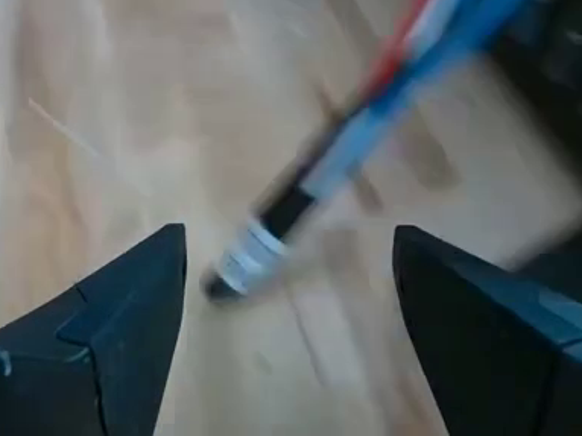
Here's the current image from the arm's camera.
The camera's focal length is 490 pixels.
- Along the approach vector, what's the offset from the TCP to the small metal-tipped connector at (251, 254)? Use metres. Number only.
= 0.007
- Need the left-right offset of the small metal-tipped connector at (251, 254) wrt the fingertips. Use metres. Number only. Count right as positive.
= -0.010
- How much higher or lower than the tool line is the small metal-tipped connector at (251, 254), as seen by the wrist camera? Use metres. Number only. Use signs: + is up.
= -0.005
